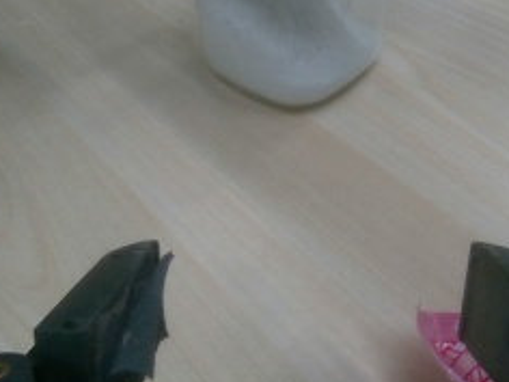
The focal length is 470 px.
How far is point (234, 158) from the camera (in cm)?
19.4
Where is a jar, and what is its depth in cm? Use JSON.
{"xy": [290, 29], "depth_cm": 18.4}
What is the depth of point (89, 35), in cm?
25.0
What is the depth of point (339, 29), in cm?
19.3
